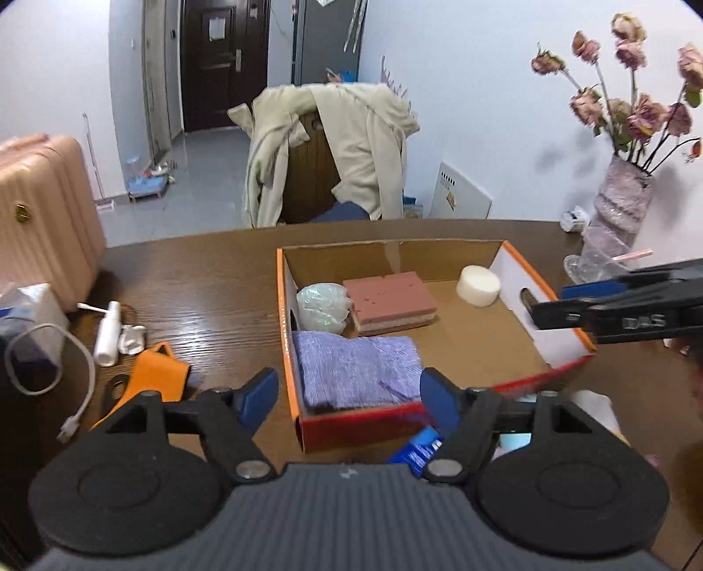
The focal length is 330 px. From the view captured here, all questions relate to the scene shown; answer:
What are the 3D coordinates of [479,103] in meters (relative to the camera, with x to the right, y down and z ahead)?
(0.510, -0.751, 1.076)

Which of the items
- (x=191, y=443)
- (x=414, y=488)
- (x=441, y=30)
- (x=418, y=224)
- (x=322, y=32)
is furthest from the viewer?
(x=322, y=32)

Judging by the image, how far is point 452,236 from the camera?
575 millimetres

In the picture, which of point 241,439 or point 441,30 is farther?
point 441,30

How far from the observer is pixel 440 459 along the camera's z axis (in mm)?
62

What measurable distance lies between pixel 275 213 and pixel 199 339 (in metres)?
0.707

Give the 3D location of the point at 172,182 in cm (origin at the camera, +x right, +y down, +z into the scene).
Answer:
(-154.2, -95.5, 241.3)

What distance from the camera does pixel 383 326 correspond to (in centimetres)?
36.7

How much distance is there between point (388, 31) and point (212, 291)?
2.205m

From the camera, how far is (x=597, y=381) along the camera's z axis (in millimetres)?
343

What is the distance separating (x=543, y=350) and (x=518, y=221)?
401mm

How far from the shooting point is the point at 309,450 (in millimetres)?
264

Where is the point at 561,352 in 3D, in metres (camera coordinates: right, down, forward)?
(0.257, 0.073, 0.337)

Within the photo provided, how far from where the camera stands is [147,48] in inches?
84.52

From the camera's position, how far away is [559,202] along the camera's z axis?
0.811 metres

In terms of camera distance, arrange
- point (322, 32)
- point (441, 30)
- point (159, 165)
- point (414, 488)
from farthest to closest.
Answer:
point (159, 165)
point (322, 32)
point (441, 30)
point (414, 488)

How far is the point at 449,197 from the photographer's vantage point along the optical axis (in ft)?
4.602

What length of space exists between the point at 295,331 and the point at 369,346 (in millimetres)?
78

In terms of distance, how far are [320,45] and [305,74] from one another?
0.954 ft

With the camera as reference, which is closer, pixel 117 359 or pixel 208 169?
pixel 117 359

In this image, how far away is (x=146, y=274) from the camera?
0.429 metres

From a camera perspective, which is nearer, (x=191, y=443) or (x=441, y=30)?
(x=191, y=443)

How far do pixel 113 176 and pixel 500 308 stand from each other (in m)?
2.734
